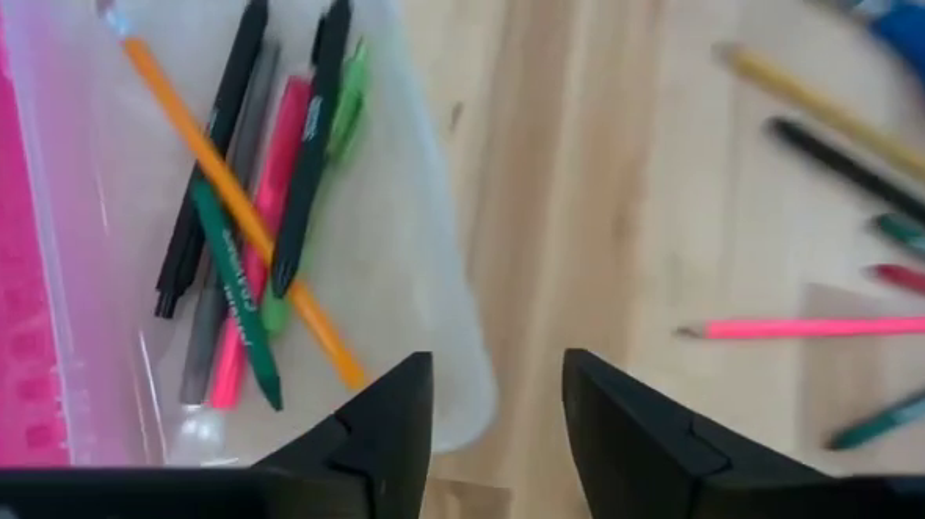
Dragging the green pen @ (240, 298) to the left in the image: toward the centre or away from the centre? Away from the centre
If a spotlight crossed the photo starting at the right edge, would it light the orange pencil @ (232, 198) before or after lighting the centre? After
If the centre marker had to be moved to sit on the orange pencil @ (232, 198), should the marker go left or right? Left
